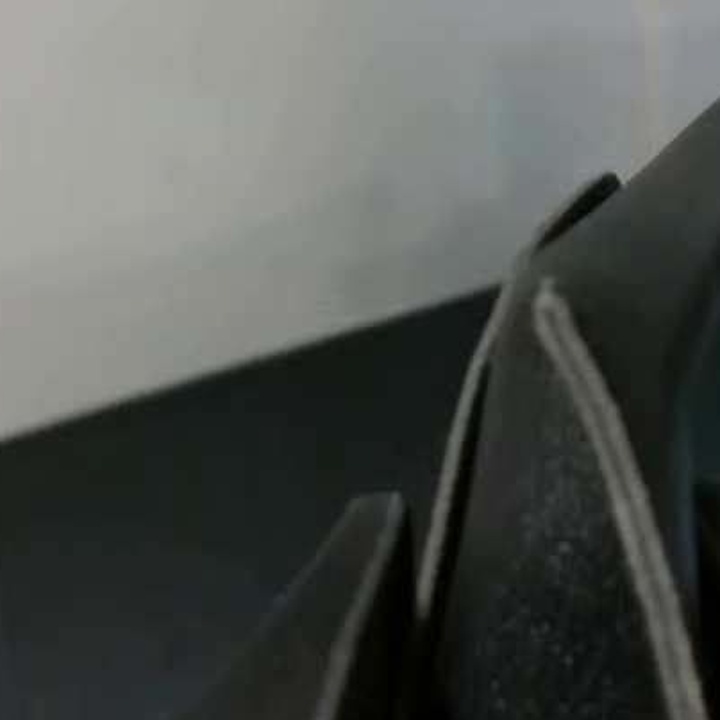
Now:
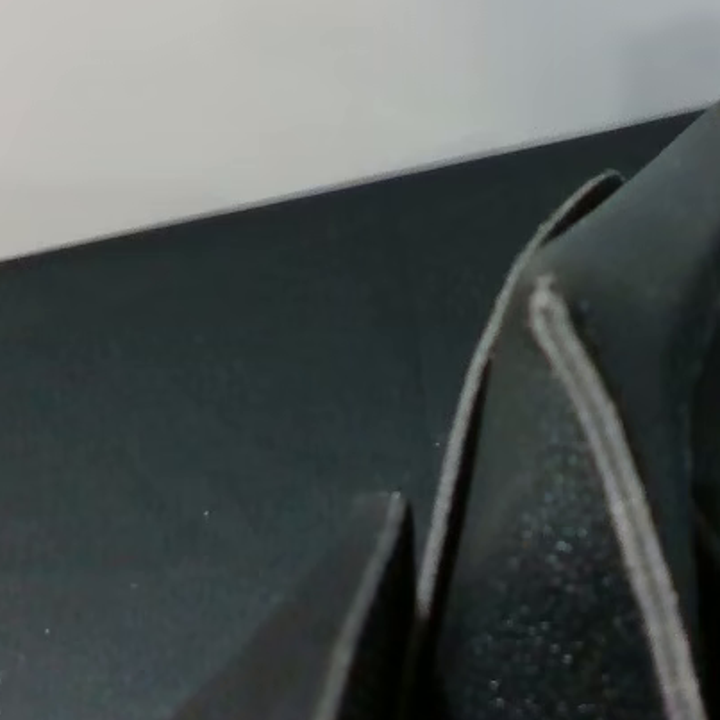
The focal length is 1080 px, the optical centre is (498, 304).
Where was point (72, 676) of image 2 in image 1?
out of view
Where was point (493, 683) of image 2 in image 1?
on the gripper
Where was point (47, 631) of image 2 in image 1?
out of view
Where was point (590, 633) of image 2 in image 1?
on the gripper
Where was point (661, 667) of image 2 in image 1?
on the gripper
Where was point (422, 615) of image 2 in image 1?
on the gripper
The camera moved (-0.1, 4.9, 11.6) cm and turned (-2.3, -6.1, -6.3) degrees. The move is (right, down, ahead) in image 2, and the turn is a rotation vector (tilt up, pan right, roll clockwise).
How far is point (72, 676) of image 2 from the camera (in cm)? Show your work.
In image 1: out of view, so can't triangulate
Depth by eye ≈ 29.3 cm
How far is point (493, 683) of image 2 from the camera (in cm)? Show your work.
In image 1: it moves with the camera, so can't triangulate
Depth by eye ≈ 8.2 cm
